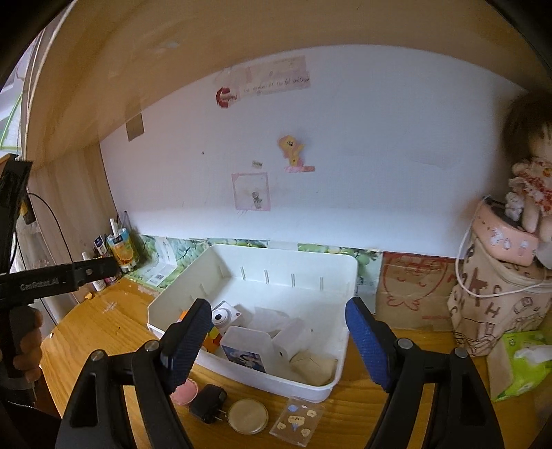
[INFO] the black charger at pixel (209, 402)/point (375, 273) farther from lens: point (375, 273)
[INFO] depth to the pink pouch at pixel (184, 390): 23.6 centimeters
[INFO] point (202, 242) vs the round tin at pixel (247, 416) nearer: the round tin at pixel (247, 416)
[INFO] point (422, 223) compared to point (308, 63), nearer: point (308, 63)
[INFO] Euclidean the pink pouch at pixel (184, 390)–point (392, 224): 41.1 centimeters
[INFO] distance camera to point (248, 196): 37.9 centimeters
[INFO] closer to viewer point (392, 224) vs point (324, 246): point (392, 224)
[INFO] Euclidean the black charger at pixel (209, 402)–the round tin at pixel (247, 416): 5.4 centimeters
